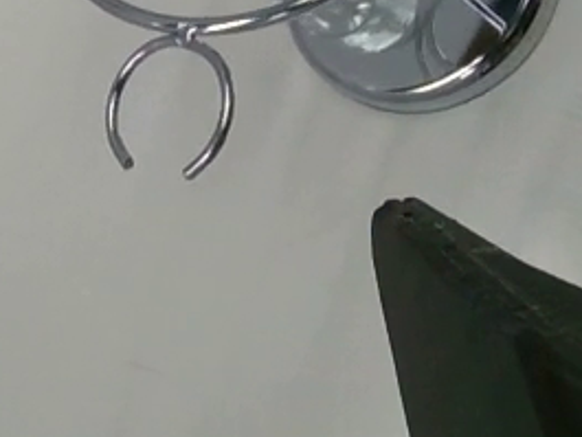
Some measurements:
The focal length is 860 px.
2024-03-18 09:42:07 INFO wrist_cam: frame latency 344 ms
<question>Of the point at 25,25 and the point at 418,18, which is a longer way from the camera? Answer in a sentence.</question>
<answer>For the point at 25,25 versus the point at 418,18, the deeper object is the point at 25,25.</answer>
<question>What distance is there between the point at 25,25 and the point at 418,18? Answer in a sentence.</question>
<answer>From the point at 25,25 to the point at 418,18 it is 29.6 cm.</answer>
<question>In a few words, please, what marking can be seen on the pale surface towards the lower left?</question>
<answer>A faint smudge</answer>
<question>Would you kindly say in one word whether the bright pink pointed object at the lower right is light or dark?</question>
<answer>Dark</answer>
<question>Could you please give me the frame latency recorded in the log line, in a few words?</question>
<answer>344 ms</answer>
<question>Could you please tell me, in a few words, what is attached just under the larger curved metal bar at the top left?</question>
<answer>A small open ring</answer>
